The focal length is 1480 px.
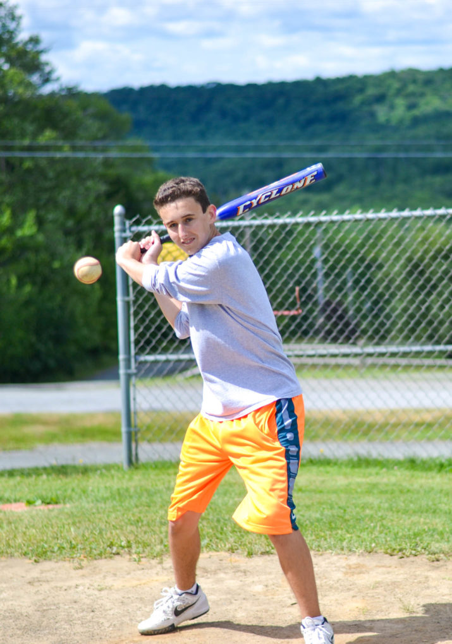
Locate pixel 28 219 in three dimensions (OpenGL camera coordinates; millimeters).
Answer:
(-5755, 2997, -43250)

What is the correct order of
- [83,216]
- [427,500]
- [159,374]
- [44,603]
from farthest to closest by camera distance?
[83,216] > [159,374] > [427,500] > [44,603]

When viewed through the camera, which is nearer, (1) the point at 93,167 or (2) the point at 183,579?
(2) the point at 183,579

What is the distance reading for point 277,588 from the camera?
7363 millimetres

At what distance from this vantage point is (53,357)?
42.3 meters

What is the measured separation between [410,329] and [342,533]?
76.6 ft

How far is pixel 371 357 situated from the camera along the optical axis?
16.7 m

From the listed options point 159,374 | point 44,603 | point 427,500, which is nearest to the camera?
point 44,603

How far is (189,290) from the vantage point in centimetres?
583

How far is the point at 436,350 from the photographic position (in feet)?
40.2

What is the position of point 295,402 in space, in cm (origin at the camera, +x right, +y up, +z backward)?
(27, -32, -586)

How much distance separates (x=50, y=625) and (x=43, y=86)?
49271mm

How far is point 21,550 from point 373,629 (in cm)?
310

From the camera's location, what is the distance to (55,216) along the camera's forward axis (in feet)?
157

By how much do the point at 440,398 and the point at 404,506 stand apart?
12.7m

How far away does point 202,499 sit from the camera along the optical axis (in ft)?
20.4

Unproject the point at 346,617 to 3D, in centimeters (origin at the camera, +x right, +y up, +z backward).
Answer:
(53, -131, -654)

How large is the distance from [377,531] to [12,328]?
3128cm

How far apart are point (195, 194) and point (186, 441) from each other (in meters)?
1.09

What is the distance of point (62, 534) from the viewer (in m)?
9.14

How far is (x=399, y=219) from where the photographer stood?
39.7 feet

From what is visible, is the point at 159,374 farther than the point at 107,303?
No

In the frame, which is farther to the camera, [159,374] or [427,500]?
[159,374]
